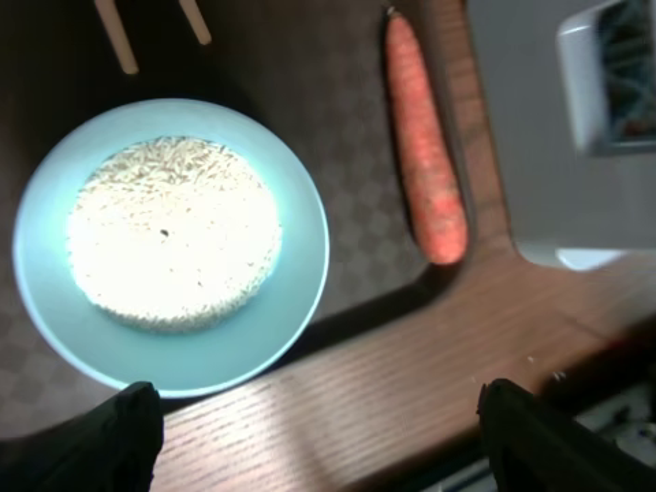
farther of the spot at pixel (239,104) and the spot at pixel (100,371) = The spot at pixel (239,104)
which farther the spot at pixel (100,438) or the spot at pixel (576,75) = The spot at pixel (576,75)
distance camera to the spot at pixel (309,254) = 8.0 inches
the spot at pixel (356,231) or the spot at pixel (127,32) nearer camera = The spot at pixel (127,32)
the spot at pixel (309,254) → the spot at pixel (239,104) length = 3.3 inches
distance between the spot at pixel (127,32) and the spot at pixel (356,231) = 5.8 inches
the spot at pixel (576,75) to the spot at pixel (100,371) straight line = 9.6 inches
